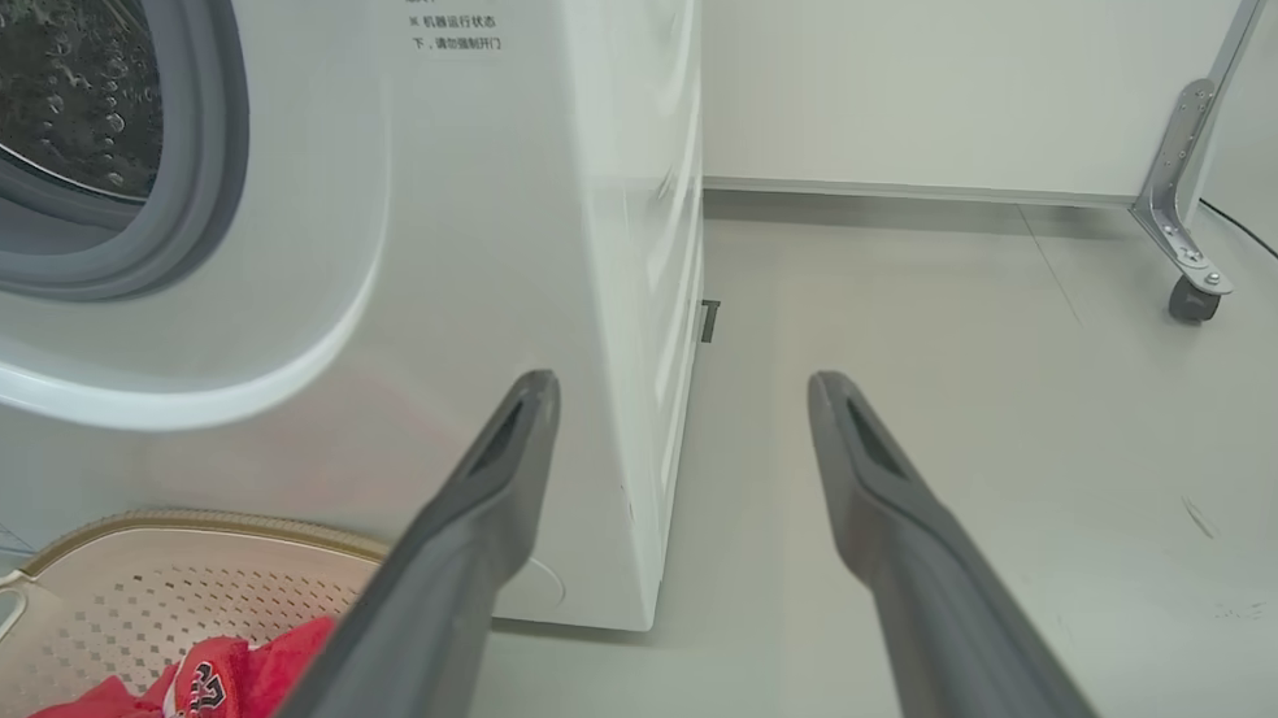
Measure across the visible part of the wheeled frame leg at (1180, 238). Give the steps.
Physical span ≈ 23.4 cm
Endpoints: (1170, 119), (1188, 321)
Span in pixels = √((1188 - 1170)² + (321 - 119)²) = 203 px
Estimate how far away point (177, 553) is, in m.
0.40
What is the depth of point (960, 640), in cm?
6.0
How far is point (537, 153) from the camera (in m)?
0.21
